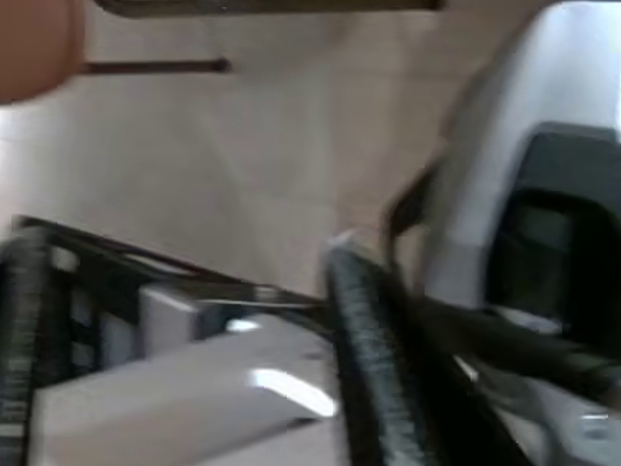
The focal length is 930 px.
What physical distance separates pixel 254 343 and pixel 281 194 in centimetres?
89.9

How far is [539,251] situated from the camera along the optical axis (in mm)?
825

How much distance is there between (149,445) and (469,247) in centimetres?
50.7

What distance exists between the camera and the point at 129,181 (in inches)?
67.63

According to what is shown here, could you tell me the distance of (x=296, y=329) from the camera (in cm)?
55.6

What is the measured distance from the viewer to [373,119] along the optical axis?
1.259 m

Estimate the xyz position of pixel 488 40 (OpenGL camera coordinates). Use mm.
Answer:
(190, 215, -1124)

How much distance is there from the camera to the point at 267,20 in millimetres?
1366

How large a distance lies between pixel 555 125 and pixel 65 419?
492 mm

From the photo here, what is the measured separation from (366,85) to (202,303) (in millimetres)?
720

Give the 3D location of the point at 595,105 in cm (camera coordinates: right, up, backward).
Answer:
(20.1, 9.2, -74.2)

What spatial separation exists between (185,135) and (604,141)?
926mm

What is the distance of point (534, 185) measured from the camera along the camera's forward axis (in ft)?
2.616

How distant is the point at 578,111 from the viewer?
75.2cm

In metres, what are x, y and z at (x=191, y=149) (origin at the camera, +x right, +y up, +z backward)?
(-0.202, 0.140, -1.556)

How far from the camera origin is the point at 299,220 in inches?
55.37

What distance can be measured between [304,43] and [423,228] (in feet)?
1.554

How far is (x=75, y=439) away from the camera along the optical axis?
406 millimetres
